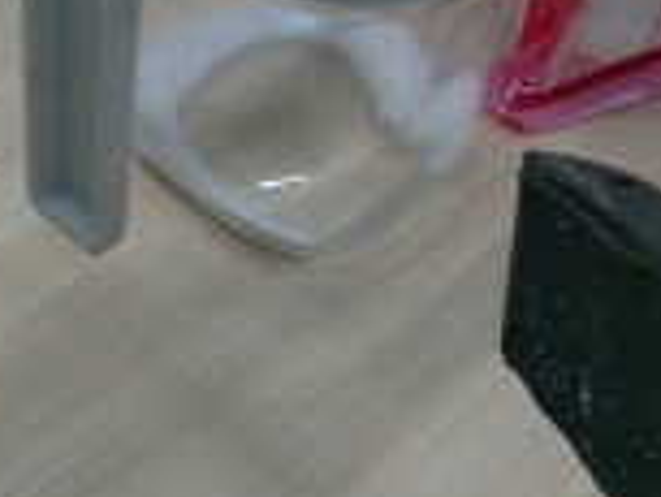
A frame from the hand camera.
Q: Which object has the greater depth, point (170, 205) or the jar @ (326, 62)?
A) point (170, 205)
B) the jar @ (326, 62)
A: B) the jar @ (326, 62)
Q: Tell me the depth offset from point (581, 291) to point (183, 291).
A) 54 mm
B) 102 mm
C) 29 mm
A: B) 102 mm
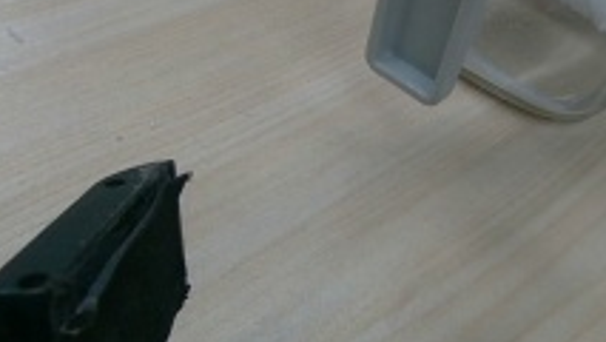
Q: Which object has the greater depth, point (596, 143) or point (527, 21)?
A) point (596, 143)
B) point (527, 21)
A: B) point (527, 21)
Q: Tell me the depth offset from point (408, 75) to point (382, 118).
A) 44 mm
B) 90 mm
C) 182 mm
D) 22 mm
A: D) 22 mm
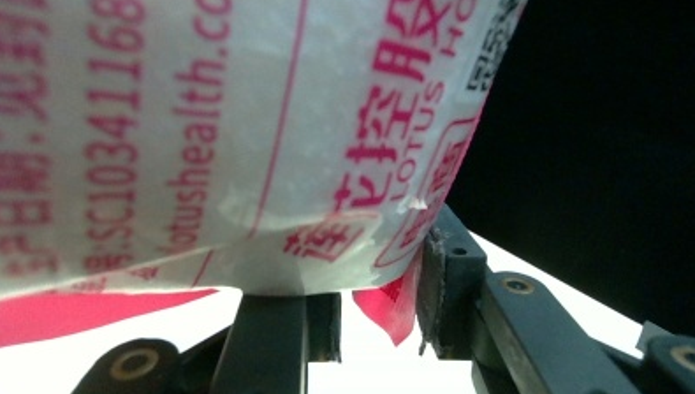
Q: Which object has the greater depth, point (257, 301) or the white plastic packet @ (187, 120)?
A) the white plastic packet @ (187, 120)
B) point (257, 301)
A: B) point (257, 301)
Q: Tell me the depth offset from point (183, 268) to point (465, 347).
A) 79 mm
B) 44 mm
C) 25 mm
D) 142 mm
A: C) 25 mm
